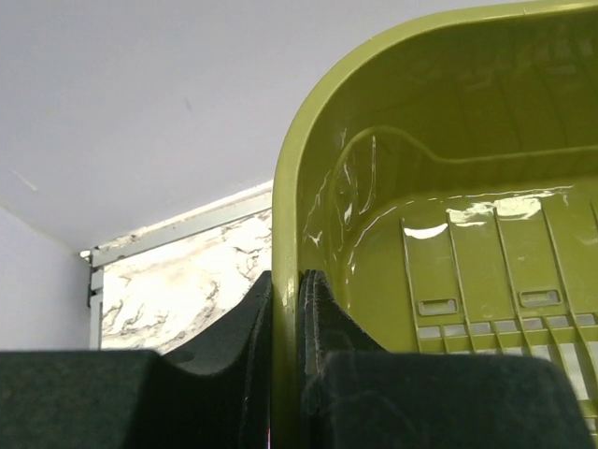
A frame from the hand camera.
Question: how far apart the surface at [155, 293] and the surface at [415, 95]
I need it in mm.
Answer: It's about 321 mm.

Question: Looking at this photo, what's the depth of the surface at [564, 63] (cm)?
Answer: Roughly 19.4 cm.

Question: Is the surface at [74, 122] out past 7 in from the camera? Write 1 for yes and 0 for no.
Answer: 1

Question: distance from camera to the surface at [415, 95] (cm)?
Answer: Maybe 20.0 cm.

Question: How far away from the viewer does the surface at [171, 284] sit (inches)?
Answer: Close to 16.2 in.

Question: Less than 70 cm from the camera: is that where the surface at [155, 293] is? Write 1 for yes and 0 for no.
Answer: 1

